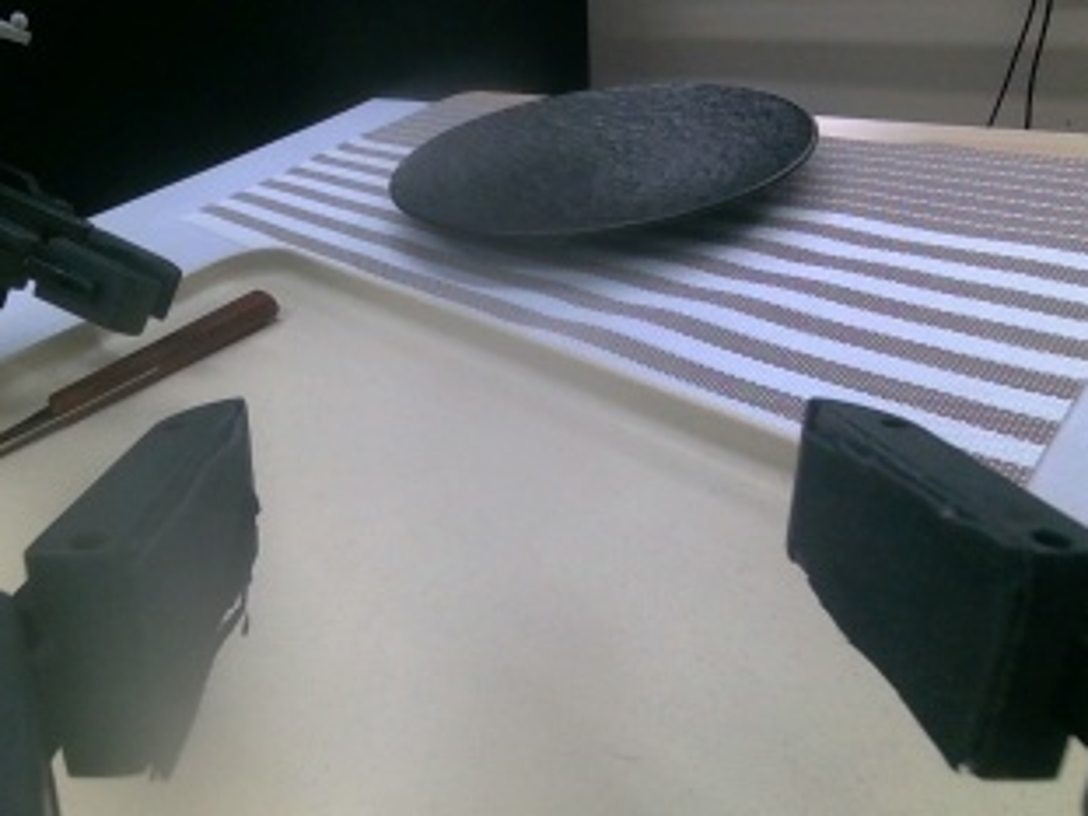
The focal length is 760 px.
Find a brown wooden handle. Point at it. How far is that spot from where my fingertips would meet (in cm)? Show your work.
Where the fingertips would meet: at (513, 439), depth ≈ 11.2 cm
Brown wooden handle: at (246, 316), depth ≈ 32.2 cm
Ahead = object depth - fingertip depth = 32.2 - 11.2 = 21.0 cm
Right of the fingertips ≈ -9.6 cm
Down from the fingertips ≈ -3.9 cm
Straight-line distance = √(ahead² + right² + down²) = √(21.0² + (-9.6)² + (-3.9)²) = 23.4 cm
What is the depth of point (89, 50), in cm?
73.8
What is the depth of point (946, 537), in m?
0.07
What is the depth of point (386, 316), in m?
0.31
